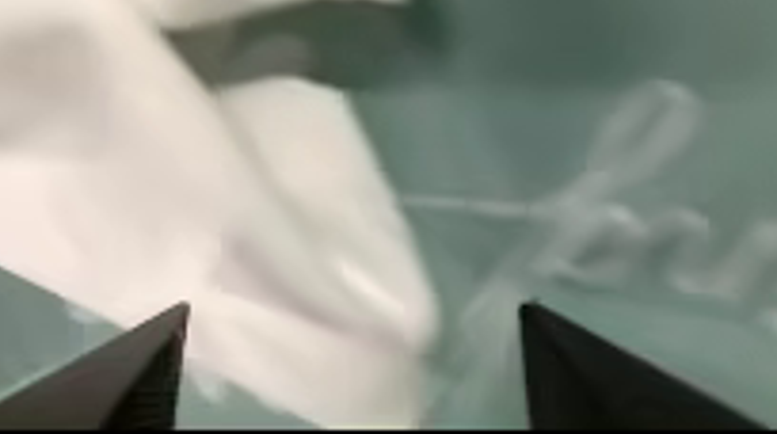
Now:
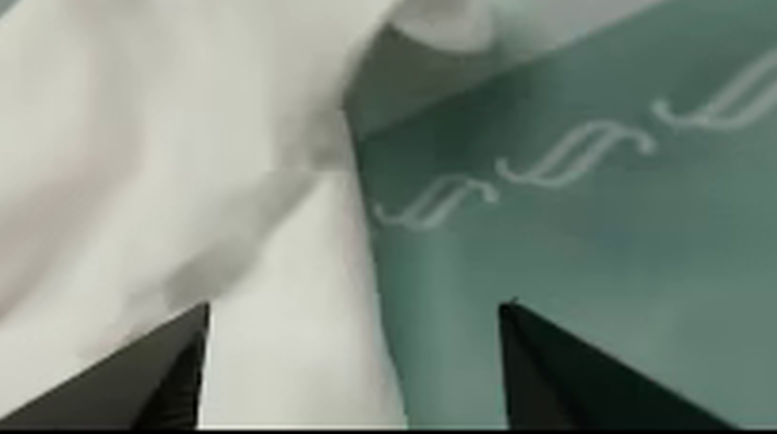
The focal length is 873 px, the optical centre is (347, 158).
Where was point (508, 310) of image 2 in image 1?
on the gripper
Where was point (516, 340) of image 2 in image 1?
on the gripper
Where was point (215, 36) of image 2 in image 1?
out of view
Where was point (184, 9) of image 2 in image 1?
out of view
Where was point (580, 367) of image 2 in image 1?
on the gripper
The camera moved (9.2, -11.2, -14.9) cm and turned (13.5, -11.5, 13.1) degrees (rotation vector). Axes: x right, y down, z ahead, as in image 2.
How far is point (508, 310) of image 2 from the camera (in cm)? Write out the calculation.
Same point in image 1: it moves with the camera, so can't triangulate
Depth ≈ 19.0 cm
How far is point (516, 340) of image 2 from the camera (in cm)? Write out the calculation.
Same point in image 1: it moves with the camera, so can't triangulate
Depth ≈ 18.2 cm
